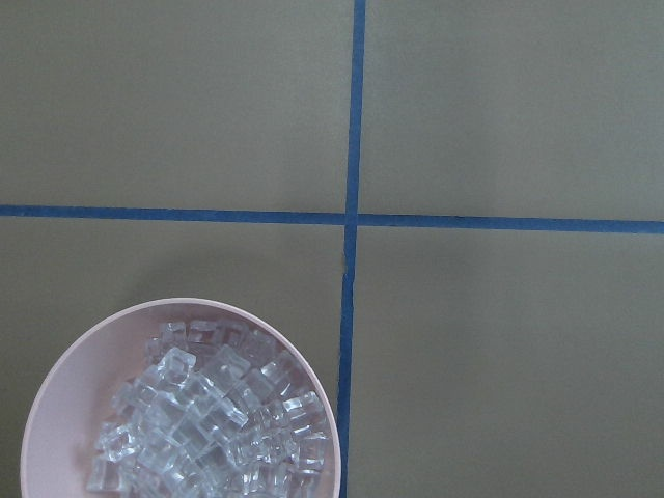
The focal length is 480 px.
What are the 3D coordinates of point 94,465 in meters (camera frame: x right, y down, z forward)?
(-0.172, 0.158, 0.346)

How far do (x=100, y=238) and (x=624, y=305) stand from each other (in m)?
0.44

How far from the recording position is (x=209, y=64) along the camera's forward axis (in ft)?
1.41

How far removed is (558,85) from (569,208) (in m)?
0.10

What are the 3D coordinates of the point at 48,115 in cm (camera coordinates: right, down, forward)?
(-25.9, -12.0, 43.5)

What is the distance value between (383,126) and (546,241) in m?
0.17

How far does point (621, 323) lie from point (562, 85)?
0.20 metres

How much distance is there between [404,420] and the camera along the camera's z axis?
1.260ft

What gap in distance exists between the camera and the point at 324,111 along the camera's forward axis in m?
0.42

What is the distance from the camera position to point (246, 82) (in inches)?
16.76

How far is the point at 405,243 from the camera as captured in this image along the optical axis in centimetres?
40.0

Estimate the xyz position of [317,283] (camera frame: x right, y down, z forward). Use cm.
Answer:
(-1.3, 3.0, 40.1)

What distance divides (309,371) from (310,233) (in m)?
0.14

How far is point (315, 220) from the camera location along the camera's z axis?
16.03 inches

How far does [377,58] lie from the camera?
420mm

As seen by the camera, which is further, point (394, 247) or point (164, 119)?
point (164, 119)

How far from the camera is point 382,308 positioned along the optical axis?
39.5 centimetres

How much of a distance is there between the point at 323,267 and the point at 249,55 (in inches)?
7.92

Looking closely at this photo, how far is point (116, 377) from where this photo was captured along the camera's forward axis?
0.36 m

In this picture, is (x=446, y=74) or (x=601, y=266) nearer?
(x=601, y=266)
